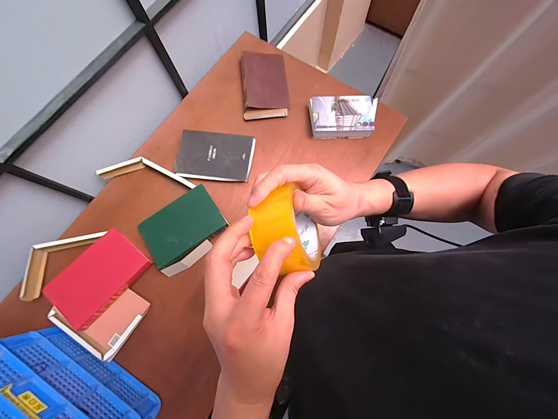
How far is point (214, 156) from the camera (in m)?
0.89
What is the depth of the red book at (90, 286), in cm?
81.0
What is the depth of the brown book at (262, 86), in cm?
99.5
